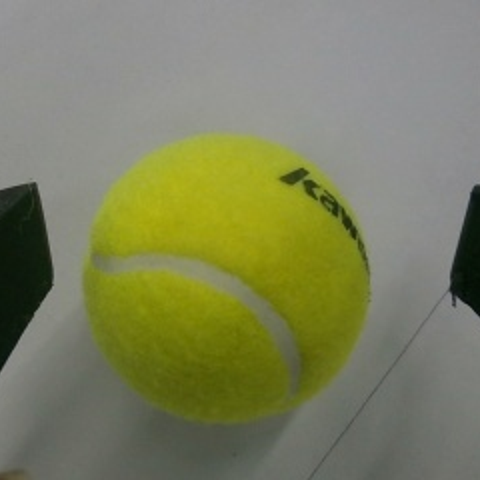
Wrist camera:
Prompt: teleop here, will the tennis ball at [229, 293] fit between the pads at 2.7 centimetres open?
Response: no

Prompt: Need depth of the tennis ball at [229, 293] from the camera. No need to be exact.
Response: 7 centimetres

